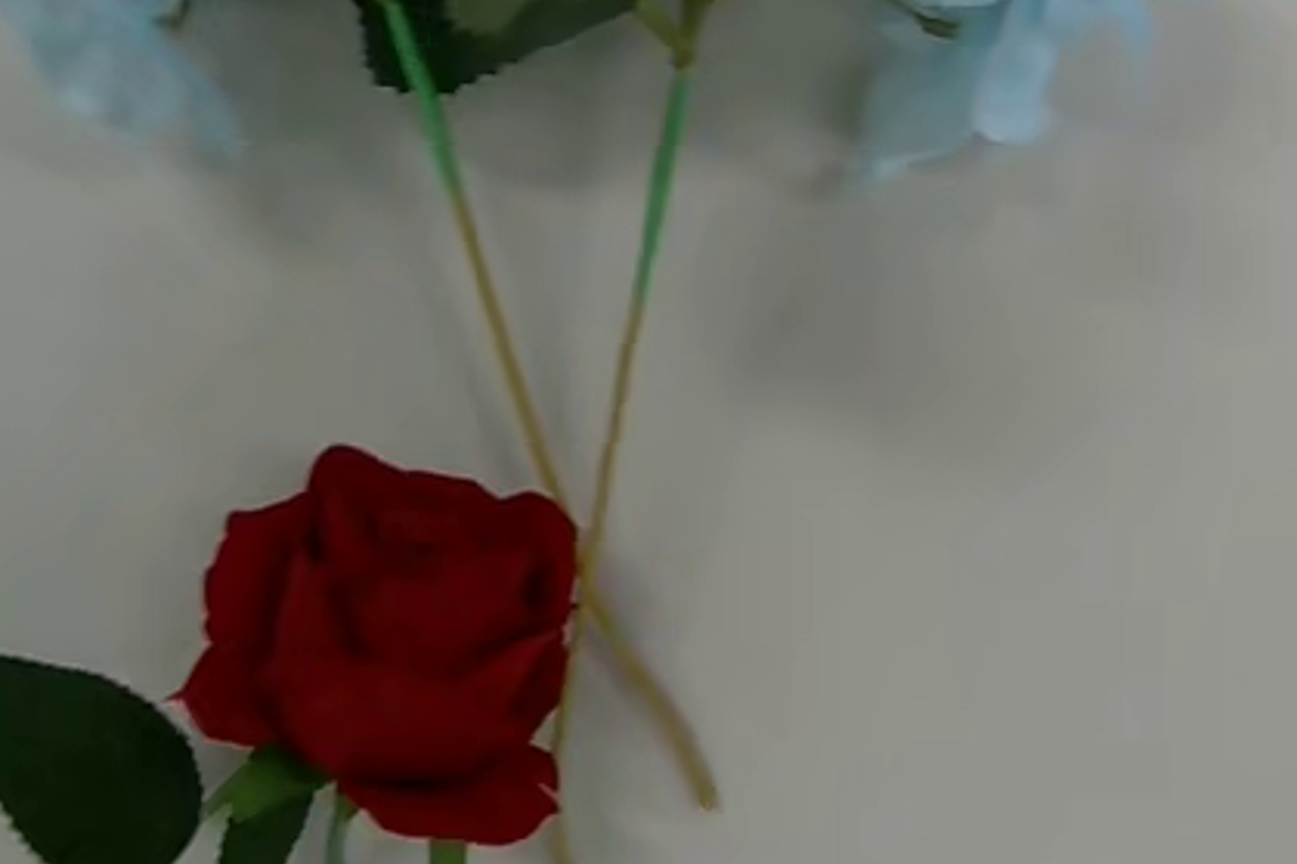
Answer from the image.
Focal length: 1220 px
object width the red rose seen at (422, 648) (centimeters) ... 8.0
